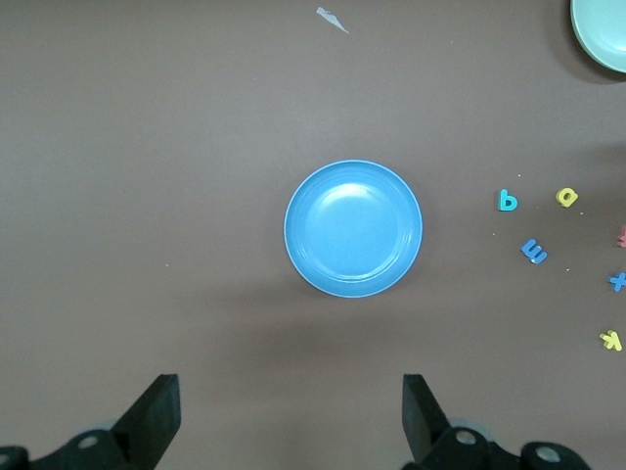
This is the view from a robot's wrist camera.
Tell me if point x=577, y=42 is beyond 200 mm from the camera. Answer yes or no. yes
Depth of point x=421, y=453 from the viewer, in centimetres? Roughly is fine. The camera is 12 cm from point x=421, y=453.
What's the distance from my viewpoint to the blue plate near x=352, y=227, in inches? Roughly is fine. The blue plate near x=352, y=227 sits about 22 in away.
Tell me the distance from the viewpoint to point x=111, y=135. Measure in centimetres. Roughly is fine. Roughly 55 cm from the viewpoint.
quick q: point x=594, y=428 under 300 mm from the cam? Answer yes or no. no
